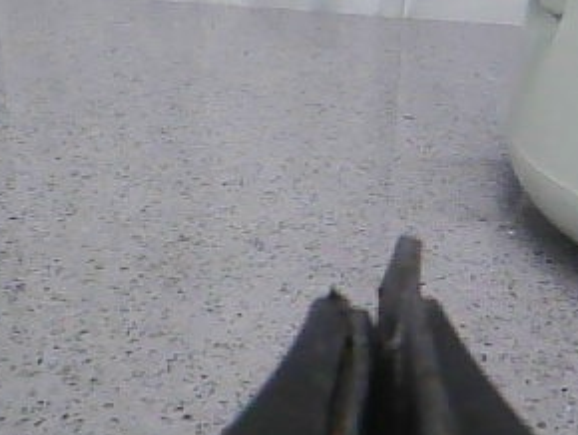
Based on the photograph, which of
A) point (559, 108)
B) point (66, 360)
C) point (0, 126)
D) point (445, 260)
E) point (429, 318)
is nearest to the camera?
point (429, 318)

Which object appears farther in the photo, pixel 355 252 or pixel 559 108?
pixel 355 252

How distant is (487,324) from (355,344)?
230 millimetres

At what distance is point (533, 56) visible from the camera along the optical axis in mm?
370

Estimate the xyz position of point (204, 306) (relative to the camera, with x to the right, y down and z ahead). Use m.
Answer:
(-0.028, 0.029, 0.336)

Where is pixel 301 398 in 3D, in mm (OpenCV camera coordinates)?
(1, 16, 89)

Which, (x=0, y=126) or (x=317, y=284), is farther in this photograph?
(x=0, y=126)

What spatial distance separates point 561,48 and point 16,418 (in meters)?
0.215

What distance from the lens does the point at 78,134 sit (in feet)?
1.600

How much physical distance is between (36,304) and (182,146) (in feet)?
0.520

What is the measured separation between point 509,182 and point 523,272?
3.68 inches

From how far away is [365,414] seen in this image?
0.336ft

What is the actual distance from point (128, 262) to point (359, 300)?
0.086 meters

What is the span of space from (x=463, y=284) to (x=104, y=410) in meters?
0.138

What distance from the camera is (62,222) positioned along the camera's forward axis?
0.395 m

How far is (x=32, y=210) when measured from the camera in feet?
1.327

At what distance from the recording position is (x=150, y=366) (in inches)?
11.92

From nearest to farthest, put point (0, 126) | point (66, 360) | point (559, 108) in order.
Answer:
point (66, 360) → point (559, 108) → point (0, 126)

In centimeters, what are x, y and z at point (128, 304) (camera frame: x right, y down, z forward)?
(-5.3, 2.8, 33.6)

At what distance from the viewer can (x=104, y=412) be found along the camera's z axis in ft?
0.925

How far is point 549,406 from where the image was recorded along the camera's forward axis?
0.287m

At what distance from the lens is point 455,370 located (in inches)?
3.74
